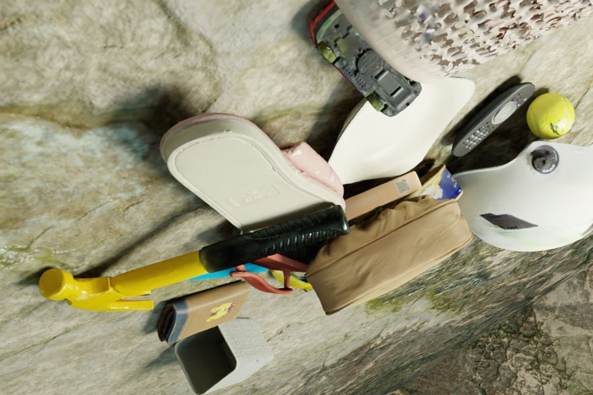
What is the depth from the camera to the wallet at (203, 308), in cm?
85.0
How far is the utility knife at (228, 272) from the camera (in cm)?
79.8
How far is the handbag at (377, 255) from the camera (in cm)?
76.9
